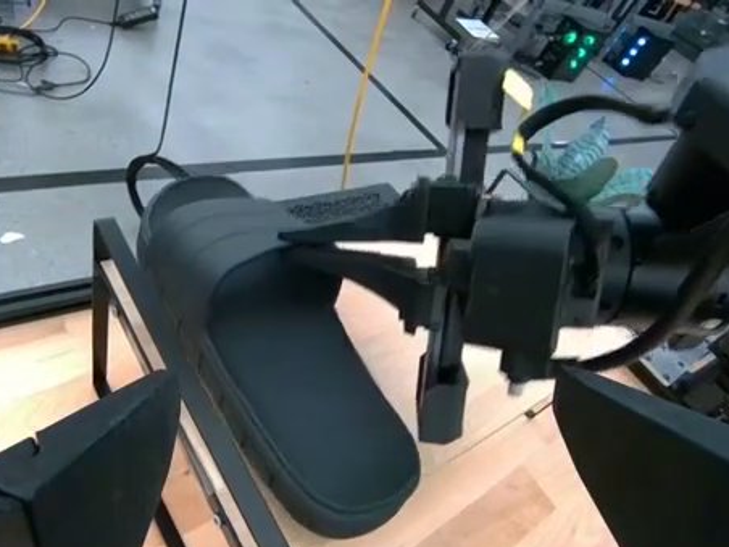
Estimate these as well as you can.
Prompt: Say how the jaws should travel, in their own frame, to arrive at the black slide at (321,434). I need it in cm. No need to be exact.
Response: 1 centimetre left, then 9 centimetres down, then 12 centimetres forward

